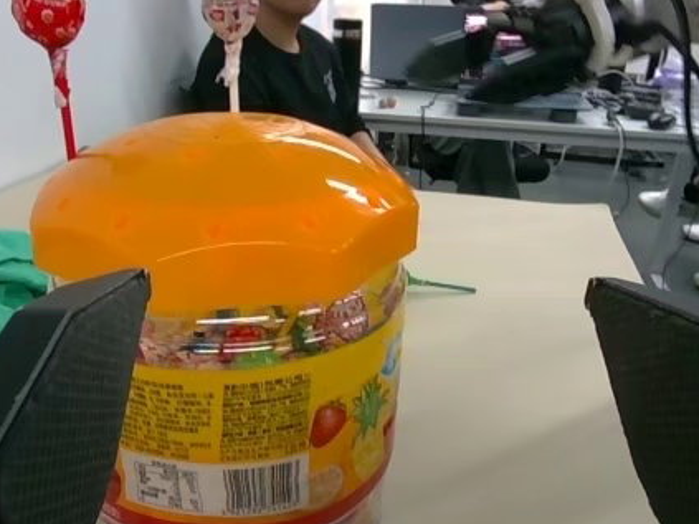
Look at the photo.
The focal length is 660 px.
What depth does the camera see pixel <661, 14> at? Around 413 mm.
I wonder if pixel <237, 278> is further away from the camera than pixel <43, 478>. Yes.
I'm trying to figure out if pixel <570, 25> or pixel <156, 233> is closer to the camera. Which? Pixel <156, 233>.
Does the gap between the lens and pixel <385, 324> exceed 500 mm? No.
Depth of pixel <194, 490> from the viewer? Around 209 mm.
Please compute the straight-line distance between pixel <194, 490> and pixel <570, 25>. Around 337 mm.
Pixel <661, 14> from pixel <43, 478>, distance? Around 453 mm.
